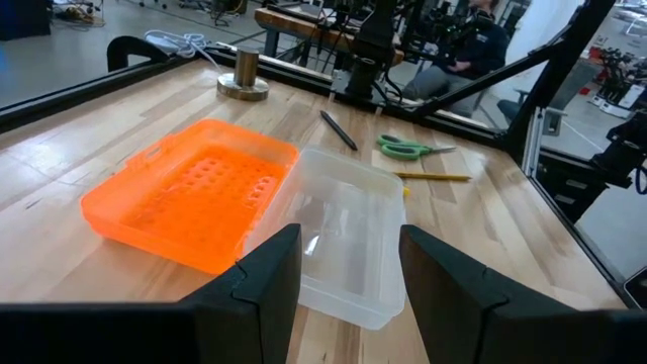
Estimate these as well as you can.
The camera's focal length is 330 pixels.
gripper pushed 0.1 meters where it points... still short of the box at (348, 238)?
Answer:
yes
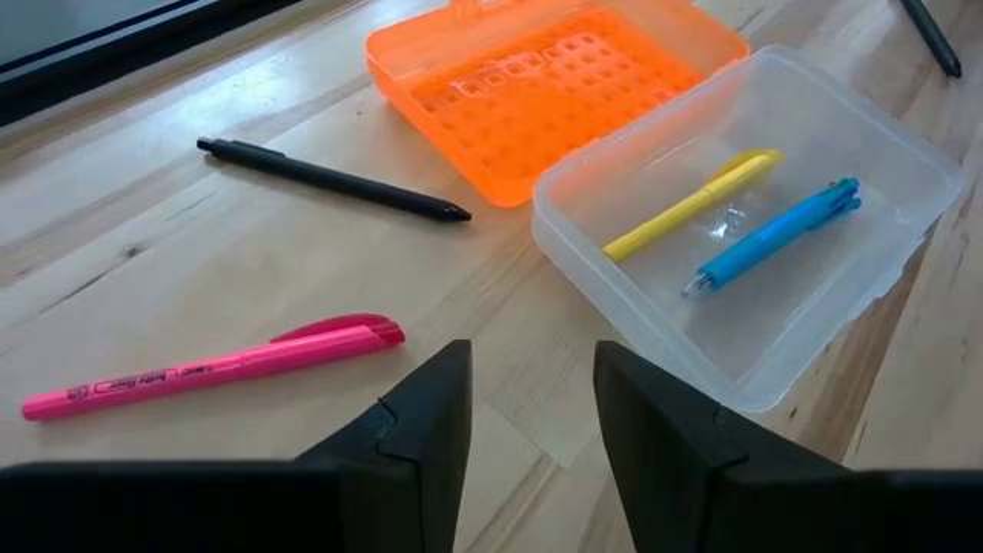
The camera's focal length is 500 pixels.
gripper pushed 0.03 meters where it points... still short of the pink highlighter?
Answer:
yes
